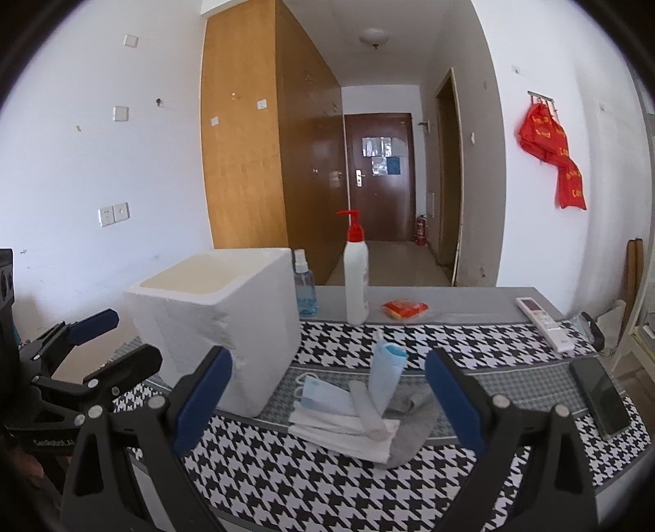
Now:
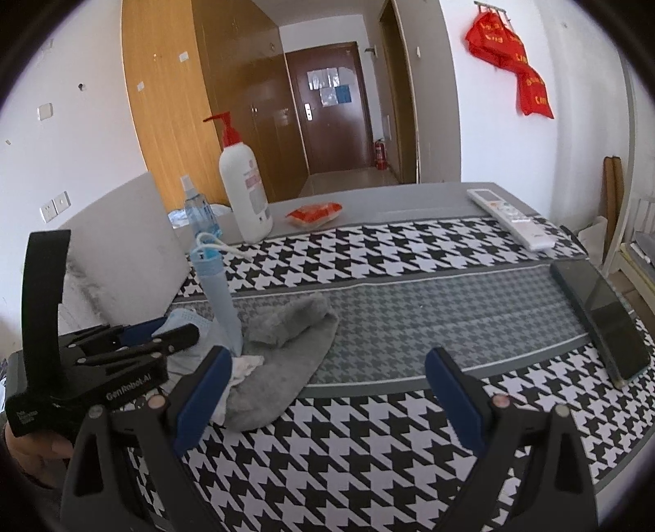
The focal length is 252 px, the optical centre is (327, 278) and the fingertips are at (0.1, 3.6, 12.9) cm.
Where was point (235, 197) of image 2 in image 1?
[351, 287]
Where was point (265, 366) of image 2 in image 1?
[404, 427]
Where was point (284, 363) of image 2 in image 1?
[414, 425]
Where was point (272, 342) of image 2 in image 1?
[405, 411]
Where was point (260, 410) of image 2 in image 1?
[403, 454]
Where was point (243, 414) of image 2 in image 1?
[395, 457]
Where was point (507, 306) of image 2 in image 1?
[539, 392]
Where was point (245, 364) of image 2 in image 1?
[391, 425]
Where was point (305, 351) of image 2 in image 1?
[424, 417]
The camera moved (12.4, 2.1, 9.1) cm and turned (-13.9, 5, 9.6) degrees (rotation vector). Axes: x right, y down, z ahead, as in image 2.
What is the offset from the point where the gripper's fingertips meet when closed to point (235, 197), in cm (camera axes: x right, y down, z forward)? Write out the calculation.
Same point in image 1: (351, 287)
Lens distortion: too large to triangulate
Depth ≈ 31.4 cm
Right of the camera ≈ -12.6 cm
Down from the camera ≈ -11.0 cm
Offset = (right, down, depth) − fingertips = (-12.6, -11.0, 31.4) − (0.1, 3.6, 12.9) = (-12.7, -14.6, 18.5) cm
Would closing now pinch that exact spot? no
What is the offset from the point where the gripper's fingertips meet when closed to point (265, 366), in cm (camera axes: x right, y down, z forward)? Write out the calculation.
Same point in image 1: (404, 427)
Lens distortion: too large to triangulate
Depth ≈ 17.0 cm
Right of the camera ≈ -4.5 cm
Down from the camera ≈ 6.4 cm
Offset = (right, down, depth) − fingertips = (-4.5, 6.4, 17.0) − (0.1, 3.6, 12.9) = (-4.6, 2.8, 4.1) cm
Would closing now pinch that exact spot? no
